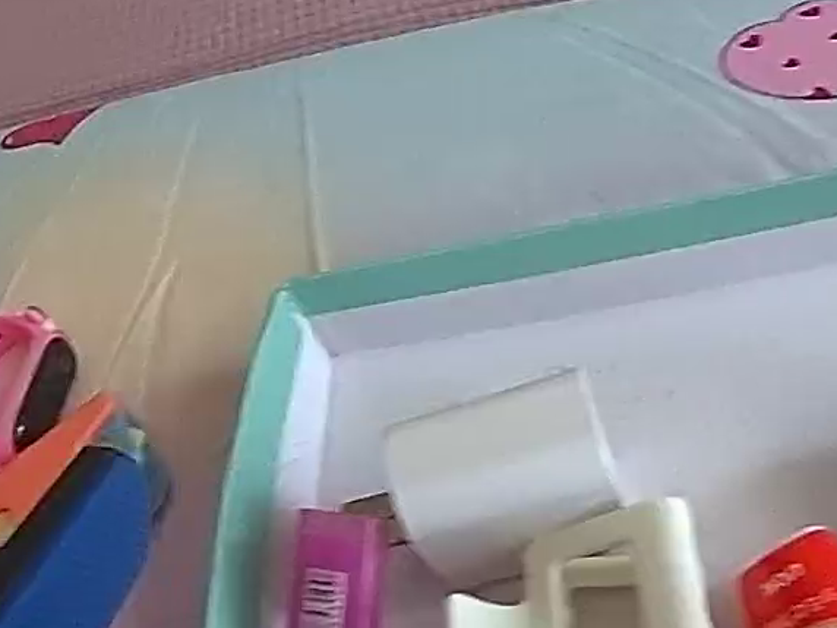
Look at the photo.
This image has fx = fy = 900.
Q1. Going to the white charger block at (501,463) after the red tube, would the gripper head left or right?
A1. left

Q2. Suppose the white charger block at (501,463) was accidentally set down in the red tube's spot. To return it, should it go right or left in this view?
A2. left

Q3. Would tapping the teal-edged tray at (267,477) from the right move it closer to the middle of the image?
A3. no

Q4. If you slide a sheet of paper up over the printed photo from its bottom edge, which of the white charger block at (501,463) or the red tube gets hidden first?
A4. the red tube

